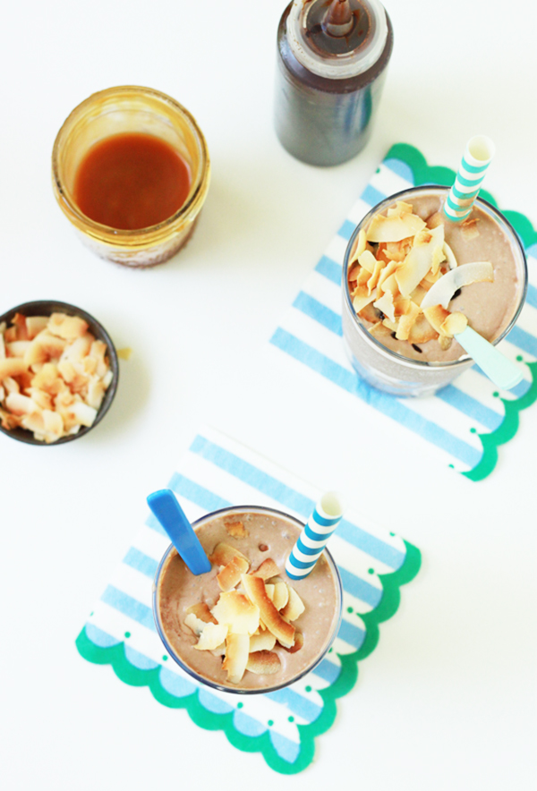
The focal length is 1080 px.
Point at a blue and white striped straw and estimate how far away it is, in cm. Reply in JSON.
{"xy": [314, 536], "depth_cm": 43.1}
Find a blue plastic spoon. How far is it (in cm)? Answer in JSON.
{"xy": [179, 530], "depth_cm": 44.7}
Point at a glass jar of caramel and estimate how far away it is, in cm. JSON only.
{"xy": [131, 174], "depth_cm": 54.2}
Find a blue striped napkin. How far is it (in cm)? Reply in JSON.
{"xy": [267, 711], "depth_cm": 52.9}
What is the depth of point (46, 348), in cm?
54.2
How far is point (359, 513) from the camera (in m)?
0.54
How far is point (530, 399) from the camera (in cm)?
54.6
